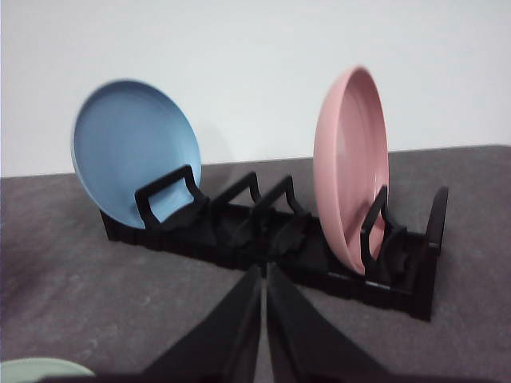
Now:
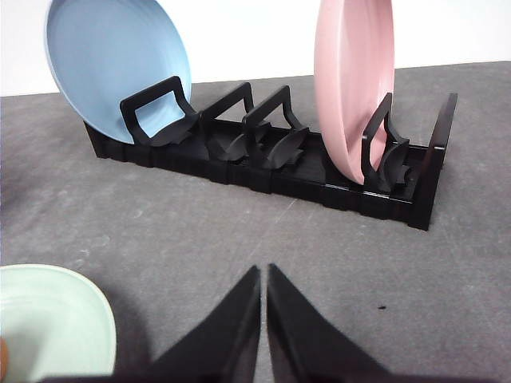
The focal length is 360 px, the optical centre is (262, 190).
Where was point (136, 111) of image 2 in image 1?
[149, 198]
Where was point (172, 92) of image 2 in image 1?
[182, 178]
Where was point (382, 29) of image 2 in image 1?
[375, 128]
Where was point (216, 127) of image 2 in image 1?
[223, 211]
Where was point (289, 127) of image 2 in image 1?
[292, 212]
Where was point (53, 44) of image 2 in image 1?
[78, 141]
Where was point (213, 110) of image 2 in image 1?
[221, 199]
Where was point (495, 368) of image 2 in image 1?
out of view
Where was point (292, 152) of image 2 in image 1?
[295, 238]
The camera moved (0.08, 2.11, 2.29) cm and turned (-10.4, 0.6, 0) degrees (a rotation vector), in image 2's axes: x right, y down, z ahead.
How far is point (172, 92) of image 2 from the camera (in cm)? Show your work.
Match in image 1: (182, 178)
Lens distortion: small
Without the rotation = (182, 178) rotated by (10.4, -0.6, 0) degrees = (176, 111)
Parallax in y = 111 - 92 = 19 px
Pixels from centre = 111 - 190 = -79 px
Depth = (focal length * move down - pixels from centre * move ahead) / parallax = (360 * 2.11 - (-79) * 2.29) / 19 = (759.6 - (-180.91)) / 19 = 940.51 / 19 = 49.5 cm
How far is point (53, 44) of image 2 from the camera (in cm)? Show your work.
Match in image 1: (78, 141)
Lens distortion: small
Without the rotation = (78, 141) rotated by (10.4, -0.6, 0) degrees = (65, 71)
Parallax in y = 71 - 44 = 27 px
Pixels from centre = 71 - 190 = -119 px
Depth = (focal length * move down - pixels from centre * move ahead) / parallax = (360 * 2.11 - (-119) * 2.29) / 27 = (759.6 - (-272.51)) / 27 = 1032.11 / 27 = 38.2 cm
